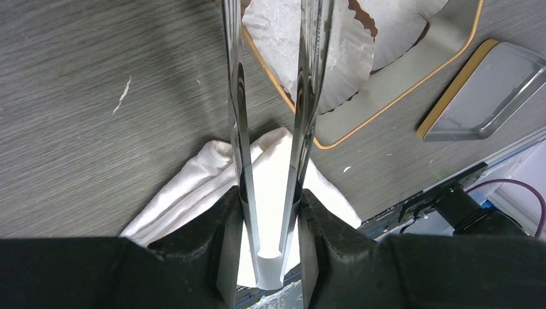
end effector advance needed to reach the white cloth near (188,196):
0.033 m
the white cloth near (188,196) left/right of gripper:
left
